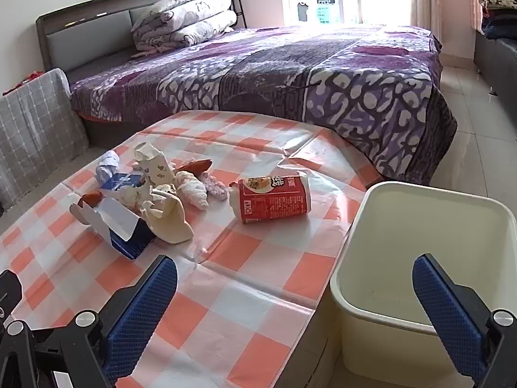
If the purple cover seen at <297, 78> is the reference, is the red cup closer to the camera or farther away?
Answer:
closer
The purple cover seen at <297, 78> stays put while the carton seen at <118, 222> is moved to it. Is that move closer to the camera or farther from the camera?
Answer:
farther
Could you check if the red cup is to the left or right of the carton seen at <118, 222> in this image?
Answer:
right
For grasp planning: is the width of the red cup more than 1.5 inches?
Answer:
yes
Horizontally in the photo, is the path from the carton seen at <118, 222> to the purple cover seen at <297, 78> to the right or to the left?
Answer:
right
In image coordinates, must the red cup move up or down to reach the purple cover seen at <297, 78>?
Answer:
up
